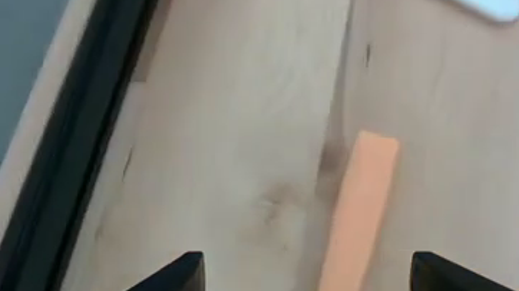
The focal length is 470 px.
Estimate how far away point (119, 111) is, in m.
0.215
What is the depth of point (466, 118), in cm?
20.8
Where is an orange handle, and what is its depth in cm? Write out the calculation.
Position in the image: (347, 267)
Edges: (322, 267), (361, 278)
Size in the image = √((361 − 322)² + (278 − 267)²) = 41 px
True size ≈ 1.5 cm
Depth = focal length × true size ÷ size in the image = 470 × 1.5 ÷ 41 = 17.2 cm
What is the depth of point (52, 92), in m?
0.207
